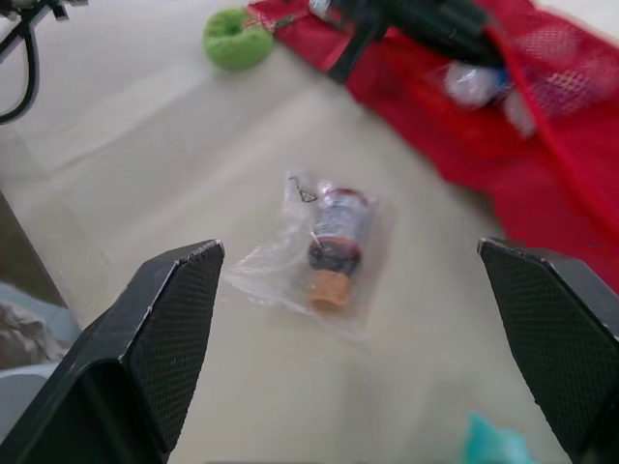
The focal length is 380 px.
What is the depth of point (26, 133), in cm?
31.0
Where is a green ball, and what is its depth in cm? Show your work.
Location: (235, 48)
Edges: (213, 62), (247, 27)
Span in the image = √((247 − 213)² + (62 − 27)²) = 49 px
True span ≈ 4.1 cm
Distance = focal length × true span ÷ span in the image = 380 × 4.1 ÷ 49 = 31.8 cm
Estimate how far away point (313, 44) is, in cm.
30.3
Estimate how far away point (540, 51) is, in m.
0.22
